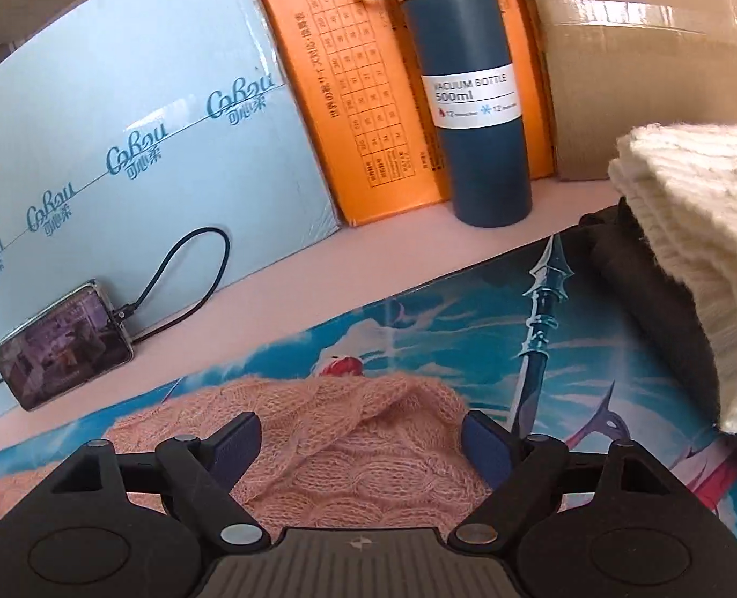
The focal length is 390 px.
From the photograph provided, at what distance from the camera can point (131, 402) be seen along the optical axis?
9.46 inches

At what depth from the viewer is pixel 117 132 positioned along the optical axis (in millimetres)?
235

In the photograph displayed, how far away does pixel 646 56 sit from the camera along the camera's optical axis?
0.700 feet

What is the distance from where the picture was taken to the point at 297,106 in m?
0.284

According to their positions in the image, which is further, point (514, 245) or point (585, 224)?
point (514, 245)

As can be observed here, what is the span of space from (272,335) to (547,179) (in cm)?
27.3

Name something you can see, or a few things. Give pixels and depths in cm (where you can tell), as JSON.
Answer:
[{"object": "dark garment", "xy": [656, 308], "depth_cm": 14.8}, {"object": "folded cream knit", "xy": [709, 244]}, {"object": "blue vacuum bottle", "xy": [473, 105], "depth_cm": 23.3}]

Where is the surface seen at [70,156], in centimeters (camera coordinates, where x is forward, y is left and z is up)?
(22.6, 22.3, 11.2)

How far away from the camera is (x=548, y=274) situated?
22.6 cm

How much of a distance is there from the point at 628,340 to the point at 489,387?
77 mm

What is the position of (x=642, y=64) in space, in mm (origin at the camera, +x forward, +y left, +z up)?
(219, -216, 189)

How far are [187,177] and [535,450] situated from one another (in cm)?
28.9

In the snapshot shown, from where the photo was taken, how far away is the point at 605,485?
2.51 inches

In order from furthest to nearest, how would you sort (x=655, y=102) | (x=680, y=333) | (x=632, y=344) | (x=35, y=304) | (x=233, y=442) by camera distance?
(x=35, y=304)
(x=655, y=102)
(x=632, y=344)
(x=680, y=333)
(x=233, y=442)

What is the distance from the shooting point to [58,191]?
0.233 meters

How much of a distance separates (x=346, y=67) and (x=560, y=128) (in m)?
0.178

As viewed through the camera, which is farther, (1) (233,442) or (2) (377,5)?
(2) (377,5)

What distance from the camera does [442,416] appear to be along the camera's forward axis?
0.153 meters
